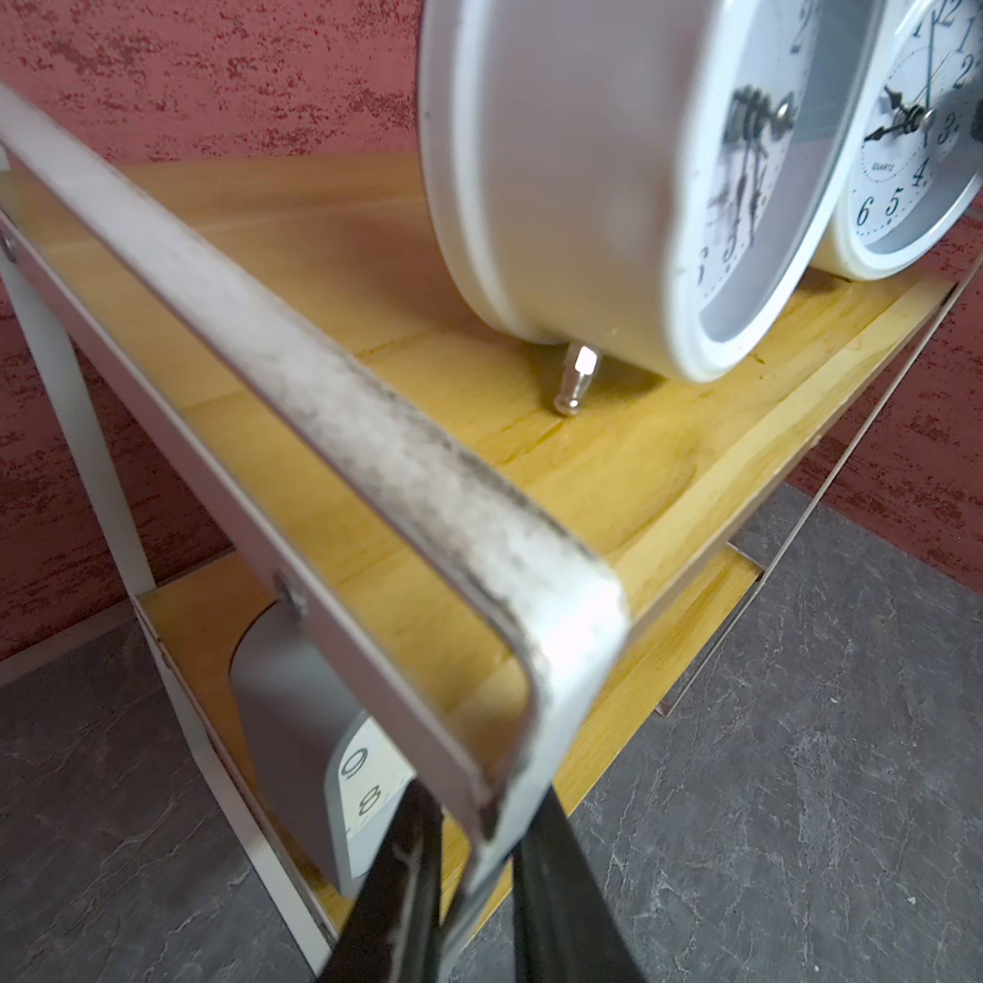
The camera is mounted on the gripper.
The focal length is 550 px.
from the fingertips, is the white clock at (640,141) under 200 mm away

Yes.

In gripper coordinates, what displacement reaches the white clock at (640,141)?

Right 19 mm / up 93 mm / forward 15 mm.

